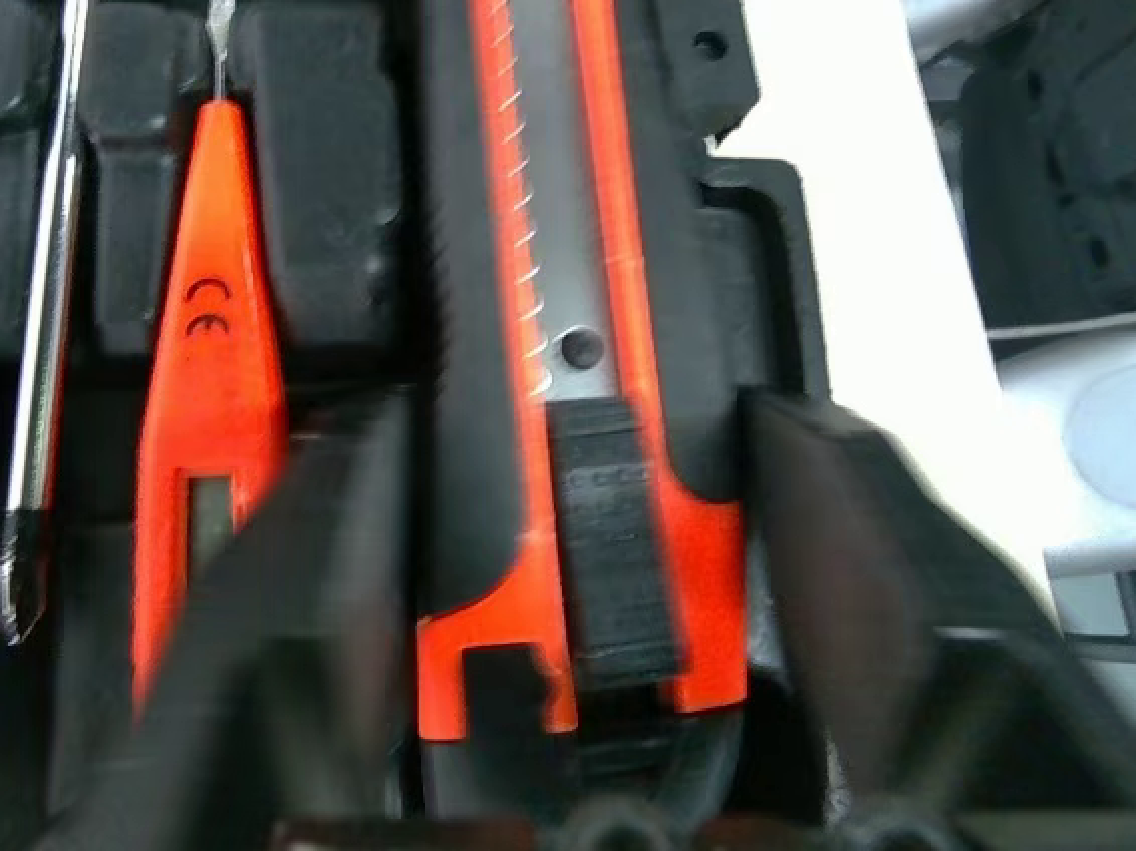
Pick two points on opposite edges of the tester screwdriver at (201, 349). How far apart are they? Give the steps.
True size ≈ 1.4 cm
Edges: (158, 347), (278, 354)
Size in the image = √((278 - 158)² + (354 - 347)²) = 120 px
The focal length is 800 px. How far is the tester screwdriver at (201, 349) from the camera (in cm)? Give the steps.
Distance from the camera = focal length × true size / size in the image = 800 × 1.4 / 120 = 9.3 cm
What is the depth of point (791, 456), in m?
0.090
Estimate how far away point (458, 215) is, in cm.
9.9
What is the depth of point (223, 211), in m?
0.101
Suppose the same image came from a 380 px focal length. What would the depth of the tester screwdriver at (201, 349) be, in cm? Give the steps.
Distance from the camera = focal length × true size / size in the image = 380 × 1.4 / 120 = 4.4 cm
